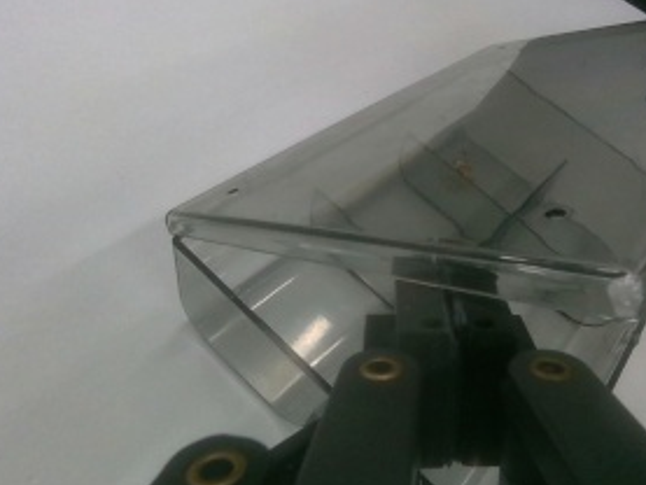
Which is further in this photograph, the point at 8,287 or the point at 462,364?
the point at 8,287

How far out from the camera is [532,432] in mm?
58

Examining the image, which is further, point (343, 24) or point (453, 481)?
point (343, 24)

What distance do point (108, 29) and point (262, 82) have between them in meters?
0.08

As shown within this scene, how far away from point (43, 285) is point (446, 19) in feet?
1.00

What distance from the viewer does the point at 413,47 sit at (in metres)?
0.32

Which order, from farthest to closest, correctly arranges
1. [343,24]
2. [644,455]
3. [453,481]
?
[343,24]
[453,481]
[644,455]

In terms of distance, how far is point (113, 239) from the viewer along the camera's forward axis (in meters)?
0.20

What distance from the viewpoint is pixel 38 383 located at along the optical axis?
162 mm

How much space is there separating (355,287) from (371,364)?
0.13m

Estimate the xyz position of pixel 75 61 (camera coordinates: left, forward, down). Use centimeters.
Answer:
(11.2, 25.0, -8.3)

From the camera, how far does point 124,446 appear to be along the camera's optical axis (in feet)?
0.51

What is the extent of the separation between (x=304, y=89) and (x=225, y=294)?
0.538 feet

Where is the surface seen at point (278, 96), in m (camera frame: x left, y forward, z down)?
(0.022, 0.265, -0.074)

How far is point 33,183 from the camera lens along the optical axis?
20.5 cm

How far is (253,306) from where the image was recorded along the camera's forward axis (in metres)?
0.19

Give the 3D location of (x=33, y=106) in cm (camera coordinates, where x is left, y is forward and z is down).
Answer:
(11.9, 22.8, -5.7)

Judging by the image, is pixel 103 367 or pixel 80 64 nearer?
pixel 103 367

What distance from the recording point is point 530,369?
0.07m

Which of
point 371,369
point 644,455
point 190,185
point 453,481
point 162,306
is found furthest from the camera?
point 190,185

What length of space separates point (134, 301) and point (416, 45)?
240 millimetres

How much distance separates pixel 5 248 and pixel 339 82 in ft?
0.58

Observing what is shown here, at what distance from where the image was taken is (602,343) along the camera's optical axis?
200 millimetres
